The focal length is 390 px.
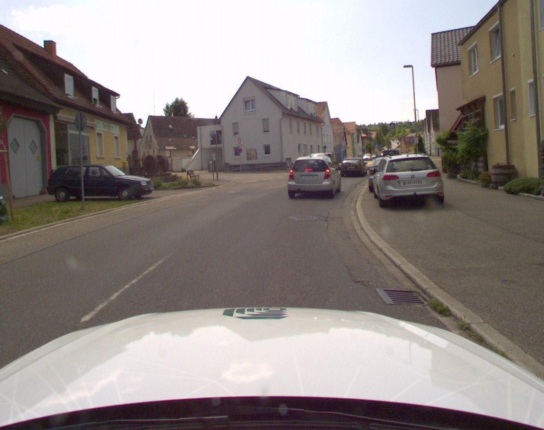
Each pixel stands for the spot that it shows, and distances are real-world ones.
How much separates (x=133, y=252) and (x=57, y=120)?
17.1 meters

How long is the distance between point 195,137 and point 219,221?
198 feet

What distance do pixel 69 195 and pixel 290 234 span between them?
1060 cm

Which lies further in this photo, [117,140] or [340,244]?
[117,140]

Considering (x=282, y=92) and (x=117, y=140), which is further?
(x=282, y=92)

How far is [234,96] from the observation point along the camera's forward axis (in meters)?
46.3

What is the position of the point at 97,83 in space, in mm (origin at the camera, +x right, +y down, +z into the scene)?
(-11922, -8780, 24760)

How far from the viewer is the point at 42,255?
6.36 m

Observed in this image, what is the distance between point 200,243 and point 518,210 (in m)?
7.18

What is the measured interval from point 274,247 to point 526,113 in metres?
11.3

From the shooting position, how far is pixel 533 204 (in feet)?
32.5

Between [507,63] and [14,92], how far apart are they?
1939cm

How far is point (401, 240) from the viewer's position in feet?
23.5

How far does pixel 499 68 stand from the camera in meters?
15.0

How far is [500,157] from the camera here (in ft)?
51.9

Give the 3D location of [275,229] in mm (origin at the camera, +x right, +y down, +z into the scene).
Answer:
(43, 272, 8638)

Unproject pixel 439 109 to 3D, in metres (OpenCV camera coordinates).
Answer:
(10.66, -6.76, 25.00)

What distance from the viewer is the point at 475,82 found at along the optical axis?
58.9 ft

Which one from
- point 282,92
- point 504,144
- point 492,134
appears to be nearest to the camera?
point 504,144

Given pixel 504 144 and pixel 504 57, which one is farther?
pixel 504 144

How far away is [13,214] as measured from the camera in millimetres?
9879

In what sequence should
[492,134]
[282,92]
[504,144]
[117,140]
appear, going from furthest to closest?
[282,92]
[117,140]
[492,134]
[504,144]

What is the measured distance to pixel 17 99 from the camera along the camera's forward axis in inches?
600
